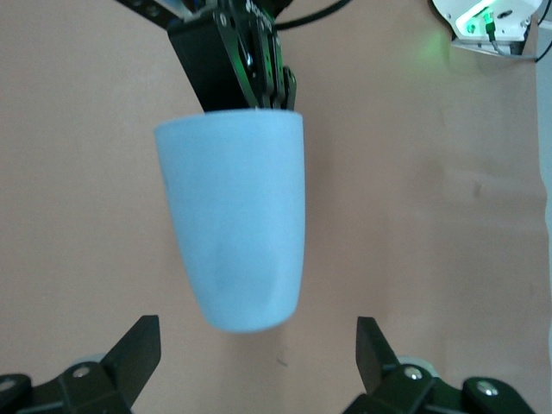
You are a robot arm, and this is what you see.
Distance from the claw tips to the light blue cup @ (x=233, y=164) is estimated at 8.5 centimetres.
